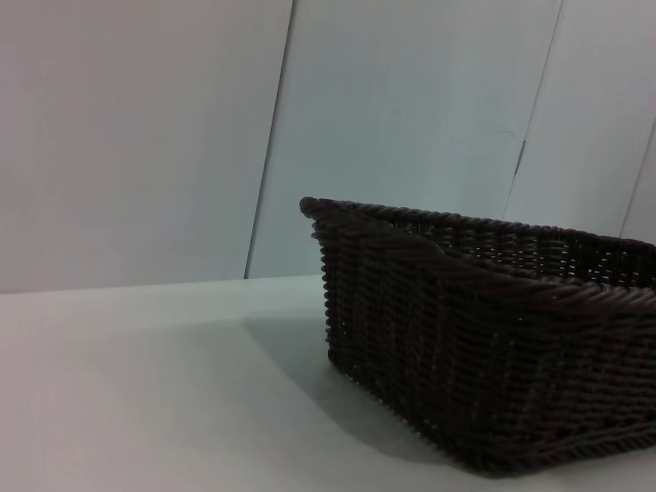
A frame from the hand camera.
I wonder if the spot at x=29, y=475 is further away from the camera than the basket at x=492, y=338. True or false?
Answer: False
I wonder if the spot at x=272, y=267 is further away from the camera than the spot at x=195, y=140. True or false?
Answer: True
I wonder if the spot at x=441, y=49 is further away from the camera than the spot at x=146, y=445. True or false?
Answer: True
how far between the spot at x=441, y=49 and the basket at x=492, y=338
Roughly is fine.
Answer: roughly 345 millimeters
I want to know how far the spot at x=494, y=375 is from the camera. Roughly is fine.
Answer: About 310 millimeters.
